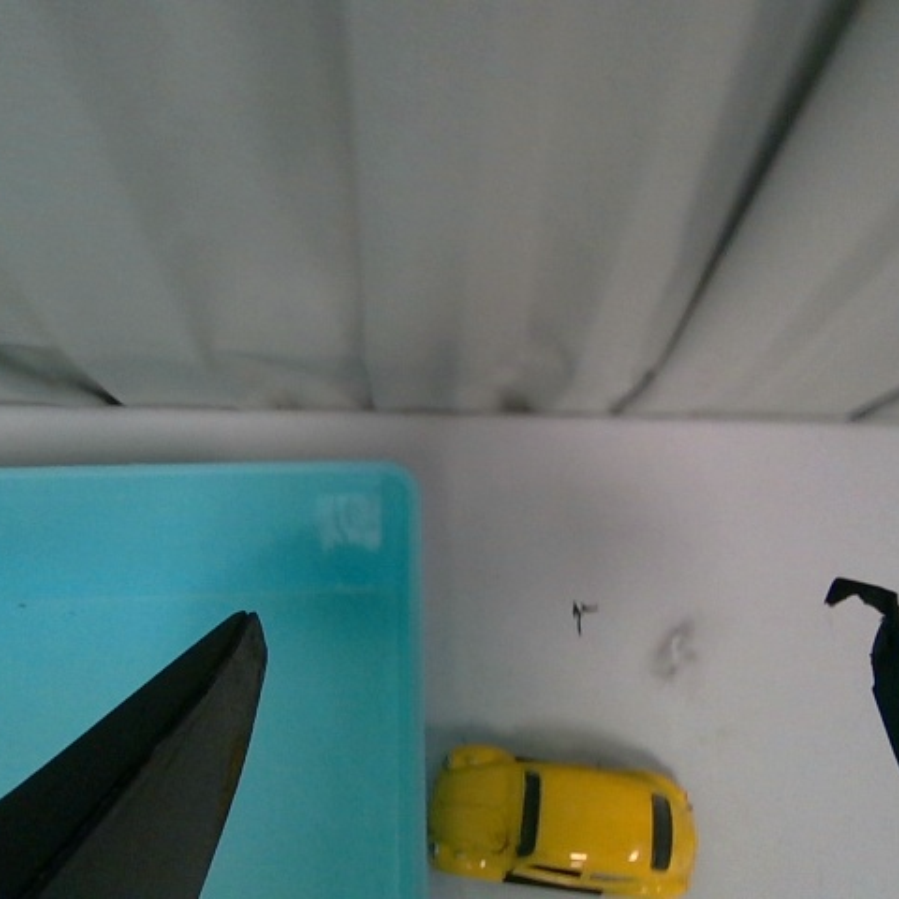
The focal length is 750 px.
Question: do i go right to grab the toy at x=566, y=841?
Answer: yes

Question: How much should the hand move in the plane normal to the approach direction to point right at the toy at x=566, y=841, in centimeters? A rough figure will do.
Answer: 2 right and 18 down

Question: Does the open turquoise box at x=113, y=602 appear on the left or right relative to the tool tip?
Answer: left

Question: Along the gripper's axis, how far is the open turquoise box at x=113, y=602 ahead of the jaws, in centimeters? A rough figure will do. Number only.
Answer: 18

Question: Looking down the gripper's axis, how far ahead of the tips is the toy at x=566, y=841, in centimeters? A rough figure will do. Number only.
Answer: 8

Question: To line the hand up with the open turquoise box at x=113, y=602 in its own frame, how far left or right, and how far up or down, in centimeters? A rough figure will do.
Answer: 18 left and 15 down

